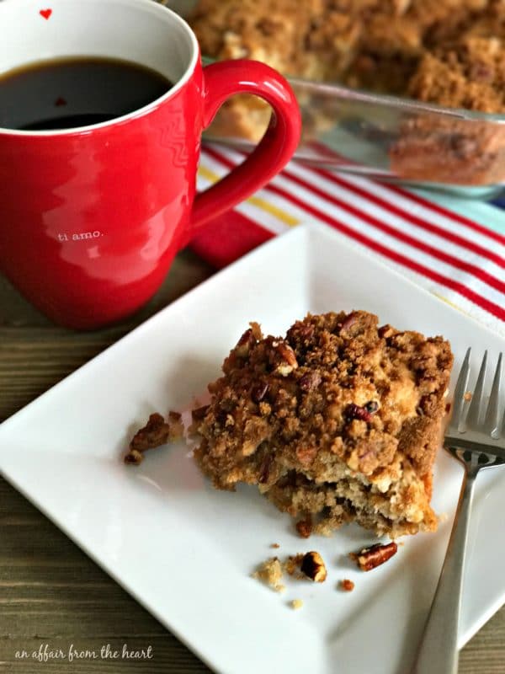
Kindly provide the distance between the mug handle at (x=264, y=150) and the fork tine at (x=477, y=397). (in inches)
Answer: 5.6
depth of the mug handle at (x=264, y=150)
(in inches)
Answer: 21.1
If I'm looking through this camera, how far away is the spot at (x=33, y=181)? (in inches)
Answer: 18.6
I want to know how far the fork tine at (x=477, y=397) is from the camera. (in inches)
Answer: 19.6
